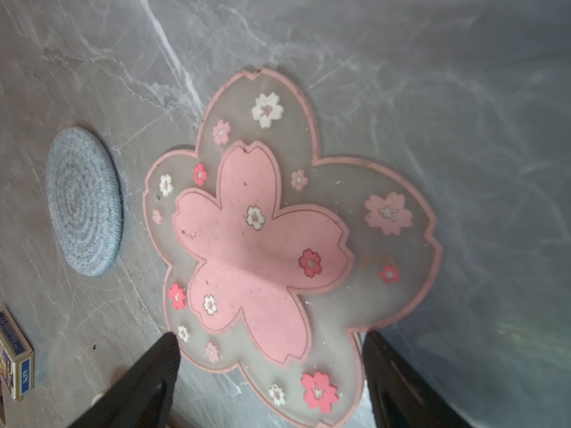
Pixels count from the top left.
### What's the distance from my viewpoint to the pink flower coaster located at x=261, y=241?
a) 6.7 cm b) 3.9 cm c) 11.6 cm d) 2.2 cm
c) 11.6 cm

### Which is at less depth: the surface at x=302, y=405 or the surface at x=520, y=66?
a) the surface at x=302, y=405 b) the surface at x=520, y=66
b) the surface at x=520, y=66

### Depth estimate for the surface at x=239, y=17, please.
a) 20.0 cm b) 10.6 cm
b) 10.6 cm

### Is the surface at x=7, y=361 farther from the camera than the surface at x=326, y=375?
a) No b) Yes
b) Yes

